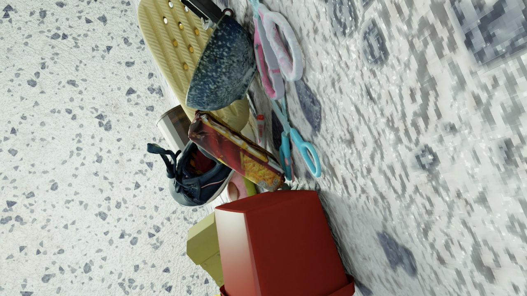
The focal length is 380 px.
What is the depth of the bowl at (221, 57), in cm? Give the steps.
Edges: (232, 17), (190, 108)
Real span ≈ 11.7 cm
Apparent span = √((232 - 190)² + (108 - 17)²) = 100 px
Distance = focal length × real span / apparent span = 380 × 11.7 / 100 = 44.5 cm
